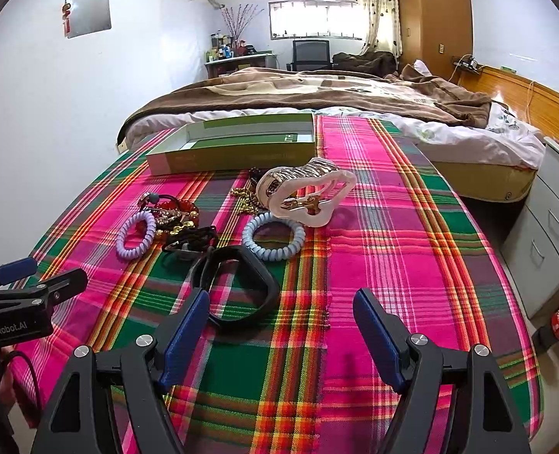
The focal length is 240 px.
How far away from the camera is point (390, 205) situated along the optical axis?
0.225 metres

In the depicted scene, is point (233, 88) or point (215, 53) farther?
point (215, 53)

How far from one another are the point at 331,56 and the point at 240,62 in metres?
1.053

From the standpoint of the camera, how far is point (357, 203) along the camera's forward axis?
0.759ft

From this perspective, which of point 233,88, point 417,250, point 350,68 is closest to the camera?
point 417,250

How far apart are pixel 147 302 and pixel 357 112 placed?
735 mm

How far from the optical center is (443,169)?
649 millimetres

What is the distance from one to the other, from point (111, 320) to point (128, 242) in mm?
92

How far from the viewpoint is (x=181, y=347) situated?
7.4 centimetres

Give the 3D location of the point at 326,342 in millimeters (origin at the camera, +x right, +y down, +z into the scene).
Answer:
(28, 69, 129)

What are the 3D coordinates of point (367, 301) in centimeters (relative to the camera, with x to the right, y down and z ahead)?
(3.9, 3.3, 9.7)

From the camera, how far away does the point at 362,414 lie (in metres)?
0.091

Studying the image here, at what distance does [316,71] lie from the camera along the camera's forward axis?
1649 millimetres

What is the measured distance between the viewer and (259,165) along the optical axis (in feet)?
0.970

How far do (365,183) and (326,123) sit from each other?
0.238 meters

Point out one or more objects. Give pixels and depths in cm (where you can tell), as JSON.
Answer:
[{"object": "black wristband", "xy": [235, 287], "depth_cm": 16.6}, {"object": "pale blue coil band", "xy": [275, 239]}, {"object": "purple coil band", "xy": [135, 236]}, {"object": "open green box", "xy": [235, 147], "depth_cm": 28.1}]

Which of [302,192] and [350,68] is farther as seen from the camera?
[350,68]

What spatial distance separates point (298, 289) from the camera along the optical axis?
0.525 feet
